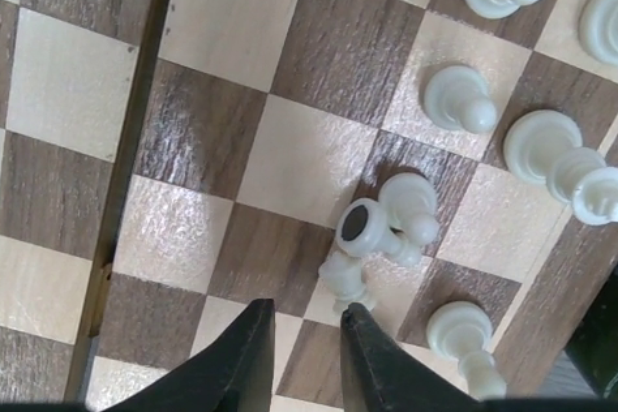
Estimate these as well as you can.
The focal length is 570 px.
Check whether the white pawn located at [458, 104] sits less than 40 millimetres away from the jaw tips. (Y/N) Answer: N
